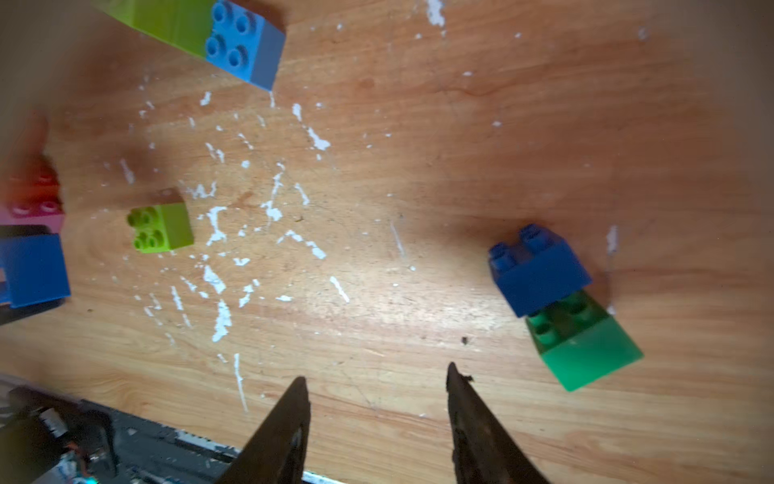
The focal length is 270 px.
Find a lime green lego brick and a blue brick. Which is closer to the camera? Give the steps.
Lime green lego brick: at (175, 21), depth ~ 14.1 cm
Blue brick: at (538, 273), depth ~ 11.2 cm
Depths: 11.2 < 14.1
Closer to the camera: blue brick
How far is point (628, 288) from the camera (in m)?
0.131
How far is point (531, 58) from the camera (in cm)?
12.7
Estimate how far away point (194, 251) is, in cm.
21.5
